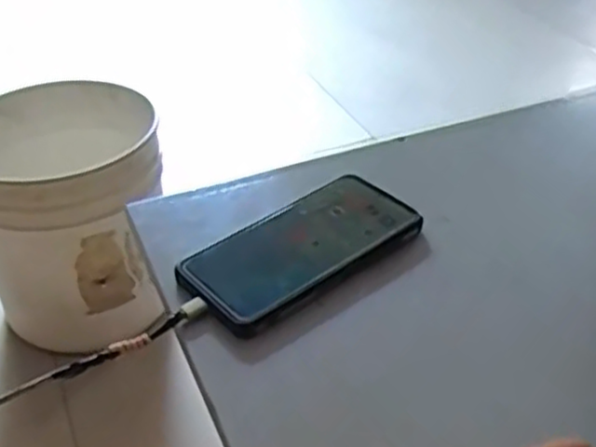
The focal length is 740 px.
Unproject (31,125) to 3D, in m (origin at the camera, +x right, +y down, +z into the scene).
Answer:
(-0.438, -0.161, 1.201)

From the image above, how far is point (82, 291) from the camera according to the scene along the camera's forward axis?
44.40 inches

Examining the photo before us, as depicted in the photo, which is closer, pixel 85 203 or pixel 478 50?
pixel 85 203

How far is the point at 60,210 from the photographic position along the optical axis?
1.030 meters

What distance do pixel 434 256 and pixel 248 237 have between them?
0.133 m

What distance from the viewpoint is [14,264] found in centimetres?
109.5

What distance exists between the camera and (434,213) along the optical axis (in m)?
0.561

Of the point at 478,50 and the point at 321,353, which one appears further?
the point at 478,50

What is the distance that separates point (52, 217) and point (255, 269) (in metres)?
0.630

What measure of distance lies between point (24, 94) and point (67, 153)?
0.127 m

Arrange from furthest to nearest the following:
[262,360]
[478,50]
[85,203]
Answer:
1. [478,50]
2. [85,203]
3. [262,360]

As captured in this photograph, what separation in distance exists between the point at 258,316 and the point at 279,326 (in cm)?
1.5

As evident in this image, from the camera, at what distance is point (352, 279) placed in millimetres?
498

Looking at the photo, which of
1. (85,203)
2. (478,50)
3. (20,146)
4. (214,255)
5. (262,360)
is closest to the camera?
(262,360)

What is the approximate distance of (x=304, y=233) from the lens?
1.717ft

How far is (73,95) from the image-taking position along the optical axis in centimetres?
122.3

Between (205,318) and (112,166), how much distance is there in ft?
2.001

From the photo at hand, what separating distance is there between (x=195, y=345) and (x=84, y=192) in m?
0.624

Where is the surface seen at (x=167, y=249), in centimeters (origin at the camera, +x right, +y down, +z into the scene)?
(-9.2, 1.8, 51.9)

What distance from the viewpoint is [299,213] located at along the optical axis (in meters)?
0.547

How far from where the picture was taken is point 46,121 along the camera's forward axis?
121.3cm

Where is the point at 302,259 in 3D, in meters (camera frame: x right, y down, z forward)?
(0.003, 0.024, 0.499)
